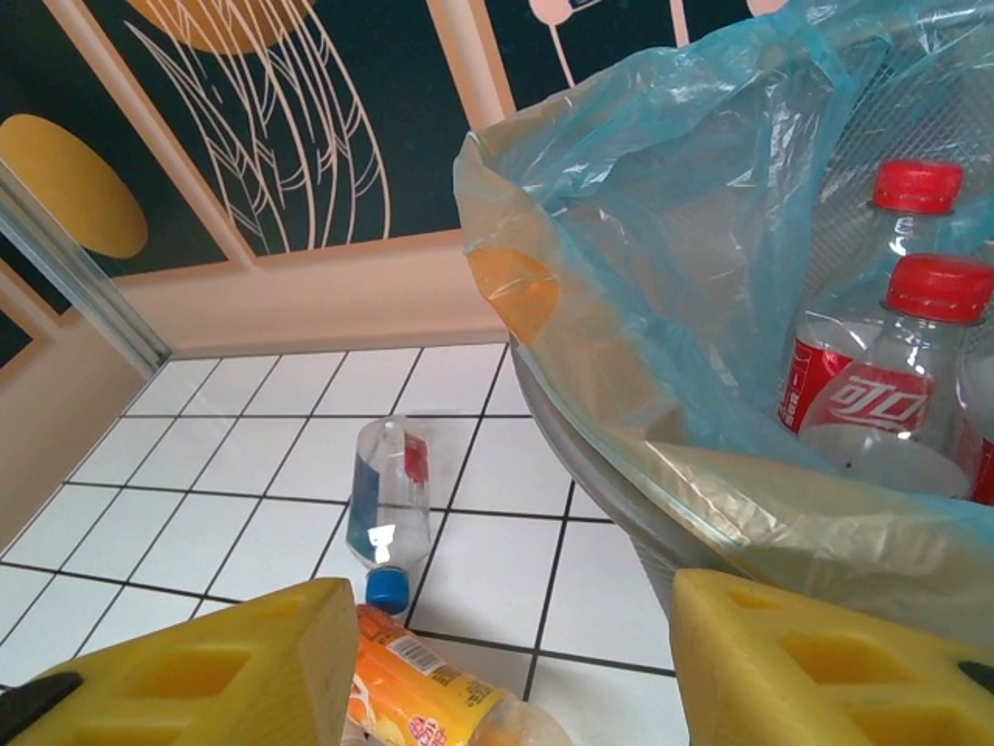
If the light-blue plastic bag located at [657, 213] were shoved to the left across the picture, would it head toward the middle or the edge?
the middle
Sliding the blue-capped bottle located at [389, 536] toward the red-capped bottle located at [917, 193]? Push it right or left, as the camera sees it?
right
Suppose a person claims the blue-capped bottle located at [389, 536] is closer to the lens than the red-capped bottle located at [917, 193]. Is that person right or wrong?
wrong
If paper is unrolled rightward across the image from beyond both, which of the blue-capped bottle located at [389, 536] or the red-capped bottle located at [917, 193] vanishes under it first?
the blue-capped bottle
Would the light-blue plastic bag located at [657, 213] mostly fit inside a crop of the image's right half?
yes
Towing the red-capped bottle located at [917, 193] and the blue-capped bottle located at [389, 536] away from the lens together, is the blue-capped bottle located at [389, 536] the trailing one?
no
